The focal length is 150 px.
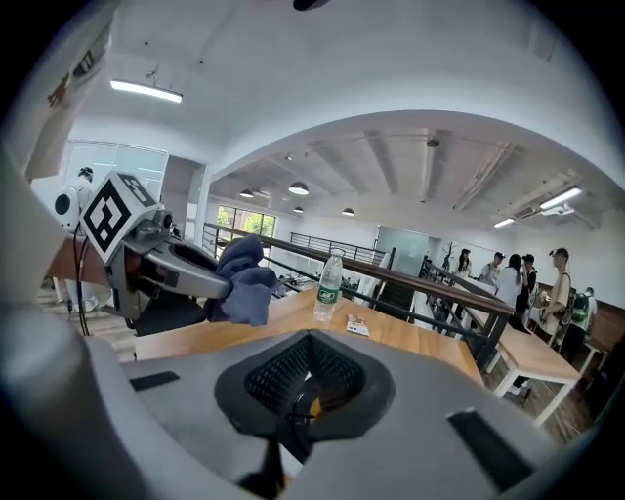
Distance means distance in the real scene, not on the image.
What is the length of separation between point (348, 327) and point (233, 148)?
3.204 m

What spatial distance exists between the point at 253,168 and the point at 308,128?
437.0cm

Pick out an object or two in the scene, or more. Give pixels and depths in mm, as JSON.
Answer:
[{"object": "cloth", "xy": [240, 284], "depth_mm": 166}]

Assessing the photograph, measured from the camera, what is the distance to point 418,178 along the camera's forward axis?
3522 mm

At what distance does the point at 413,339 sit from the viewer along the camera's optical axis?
542mm

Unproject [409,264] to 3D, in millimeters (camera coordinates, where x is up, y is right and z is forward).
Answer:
(-288, 3842, 5147)

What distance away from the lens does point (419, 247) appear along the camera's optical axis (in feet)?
16.266

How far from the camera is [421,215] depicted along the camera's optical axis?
4.547 metres

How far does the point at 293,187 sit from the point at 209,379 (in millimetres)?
3632

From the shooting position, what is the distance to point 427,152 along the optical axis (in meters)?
2.280

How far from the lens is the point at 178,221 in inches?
132.00

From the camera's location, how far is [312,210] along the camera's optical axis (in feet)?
22.298

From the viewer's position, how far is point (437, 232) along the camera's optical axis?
14.031 ft

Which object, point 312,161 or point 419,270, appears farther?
point 419,270

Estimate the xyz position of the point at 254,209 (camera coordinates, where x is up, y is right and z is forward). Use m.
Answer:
(1.951, -2.345, 5.703)

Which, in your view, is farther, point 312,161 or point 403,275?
point 312,161

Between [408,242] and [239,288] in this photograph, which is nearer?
[239,288]

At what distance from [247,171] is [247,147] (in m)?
3.548
